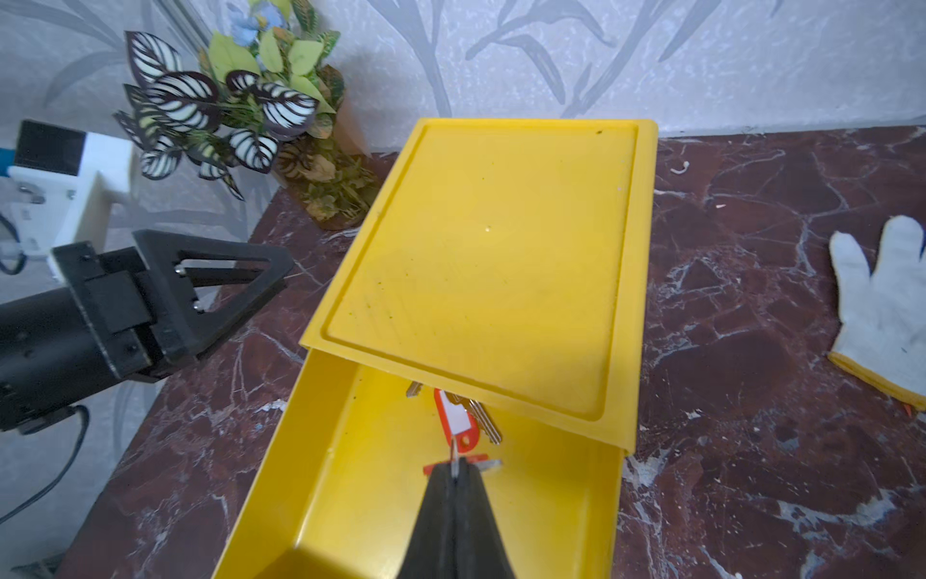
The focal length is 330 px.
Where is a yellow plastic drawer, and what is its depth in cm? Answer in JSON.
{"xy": [486, 294], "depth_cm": 19.1}
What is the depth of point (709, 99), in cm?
48.8
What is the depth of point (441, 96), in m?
0.574
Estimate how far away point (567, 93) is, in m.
0.527
